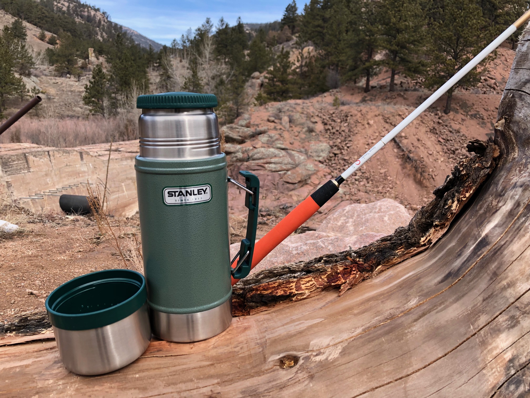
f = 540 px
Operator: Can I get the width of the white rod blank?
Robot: Maybe 0.7 centimeters.
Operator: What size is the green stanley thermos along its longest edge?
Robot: 26.1 centimeters.
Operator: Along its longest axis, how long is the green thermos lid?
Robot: 8.0 centimeters.
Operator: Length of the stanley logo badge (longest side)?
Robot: I make the stanley logo badge about 4.8 centimeters.
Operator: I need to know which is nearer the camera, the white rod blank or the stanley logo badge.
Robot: Pretty sure it's the stanley logo badge.
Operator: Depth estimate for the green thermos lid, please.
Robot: Looks like 53.6 centimeters.
